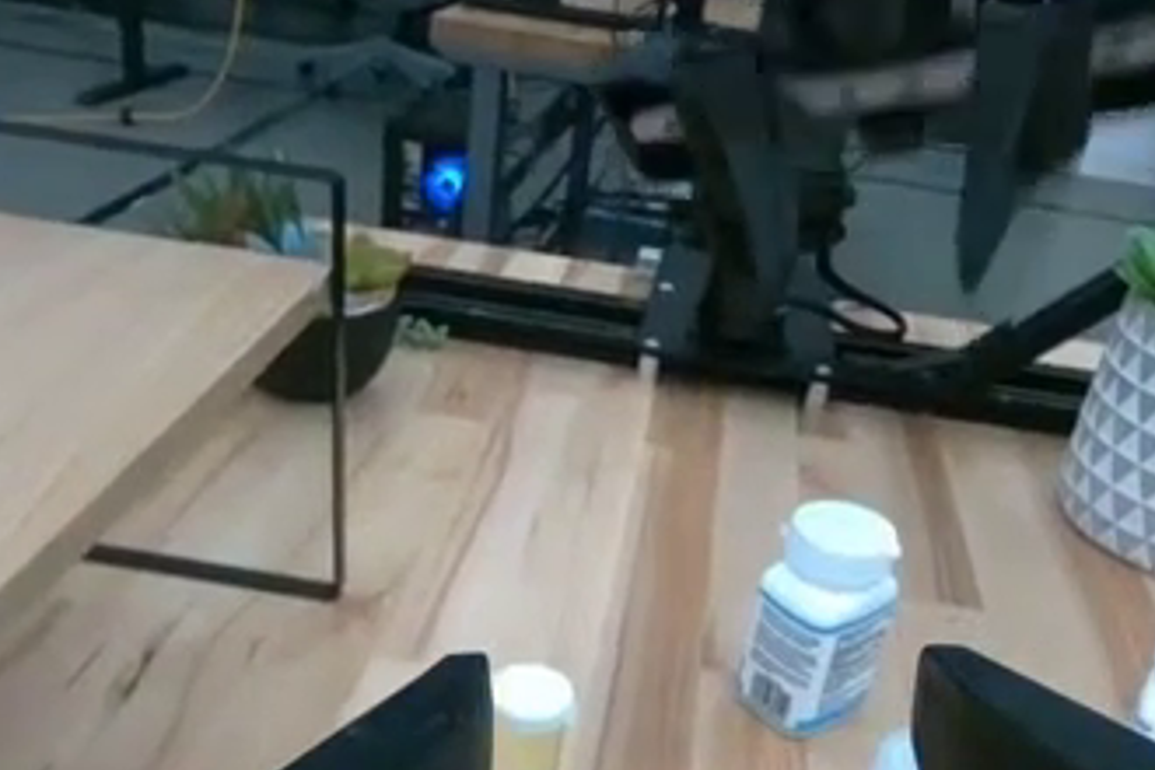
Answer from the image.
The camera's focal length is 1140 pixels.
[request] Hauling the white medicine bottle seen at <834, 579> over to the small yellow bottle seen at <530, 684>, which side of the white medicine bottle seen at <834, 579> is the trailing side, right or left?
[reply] right
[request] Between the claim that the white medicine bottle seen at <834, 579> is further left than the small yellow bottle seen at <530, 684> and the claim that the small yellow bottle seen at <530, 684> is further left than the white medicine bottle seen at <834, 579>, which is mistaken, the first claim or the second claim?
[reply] the first claim
